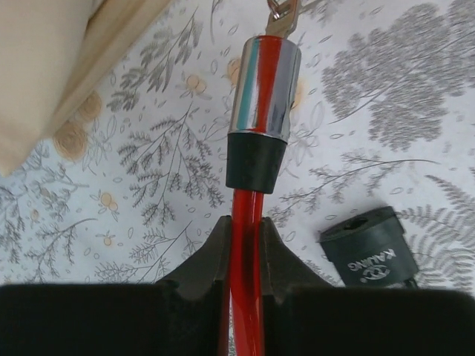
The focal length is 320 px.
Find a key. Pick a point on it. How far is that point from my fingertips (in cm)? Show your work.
Where the fingertips would meet: at (246, 221), depth ≈ 14.9 cm
Key: at (286, 27), depth ≈ 13.4 cm
Forward = object depth - fingertip depth = 13.4 - 14.9 = -1.5 cm
Right of the fingertips ≈ 1.7 cm
Down from the fingertips ≈ -8.3 cm
Straight-line distance = √(forward² + right² + down²) = √((-1.5)² + 1.7² + (-8.3)²) = 8.6 cm
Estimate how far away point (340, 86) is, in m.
0.23
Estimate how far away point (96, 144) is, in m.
0.29
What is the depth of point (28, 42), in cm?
18.5
